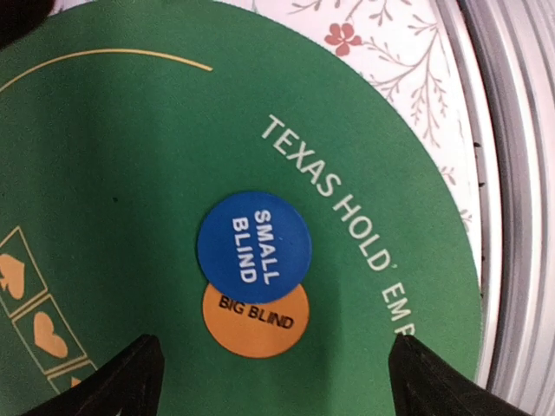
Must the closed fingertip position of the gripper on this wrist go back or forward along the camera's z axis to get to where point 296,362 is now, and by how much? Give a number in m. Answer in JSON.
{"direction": "forward", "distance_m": 0.038}

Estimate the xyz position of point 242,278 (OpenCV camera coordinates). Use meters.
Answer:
(-0.014, 0.032, 0.123)

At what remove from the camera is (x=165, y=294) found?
0.131 metres

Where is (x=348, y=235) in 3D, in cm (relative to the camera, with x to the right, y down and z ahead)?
(3.3, 1.4, 12.8)

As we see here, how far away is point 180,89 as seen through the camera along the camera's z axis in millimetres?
126

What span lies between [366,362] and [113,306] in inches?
5.26

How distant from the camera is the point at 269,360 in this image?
13.2 centimetres

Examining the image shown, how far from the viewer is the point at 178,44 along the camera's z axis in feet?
0.408

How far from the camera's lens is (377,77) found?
12.6 centimetres

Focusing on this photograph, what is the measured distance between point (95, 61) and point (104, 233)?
0.301 feet

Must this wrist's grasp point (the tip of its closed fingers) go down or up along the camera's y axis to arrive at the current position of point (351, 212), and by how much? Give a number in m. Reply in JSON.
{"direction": "up", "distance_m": 0.048}

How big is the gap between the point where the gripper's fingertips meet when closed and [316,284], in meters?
0.043

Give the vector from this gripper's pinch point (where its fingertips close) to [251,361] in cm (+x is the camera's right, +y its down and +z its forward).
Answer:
(-1.2, 2.6, 3.8)

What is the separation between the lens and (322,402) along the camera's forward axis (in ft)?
0.438

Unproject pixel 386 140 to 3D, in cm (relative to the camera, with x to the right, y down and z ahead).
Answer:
(5.0, -2.9, 12.6)

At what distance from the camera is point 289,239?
0.124 metres

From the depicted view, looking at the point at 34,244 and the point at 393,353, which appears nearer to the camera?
the point at 393,353

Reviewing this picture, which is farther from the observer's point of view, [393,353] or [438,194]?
[438,194]

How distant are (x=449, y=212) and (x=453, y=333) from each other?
0.220ft

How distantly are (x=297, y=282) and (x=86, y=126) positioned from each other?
12.9 cm

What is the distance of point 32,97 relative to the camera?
0.126 meters

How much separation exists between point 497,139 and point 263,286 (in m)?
0.155

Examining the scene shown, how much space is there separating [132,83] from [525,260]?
0.789ft

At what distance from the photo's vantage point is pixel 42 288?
0.132 m

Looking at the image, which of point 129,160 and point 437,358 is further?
point 129,160
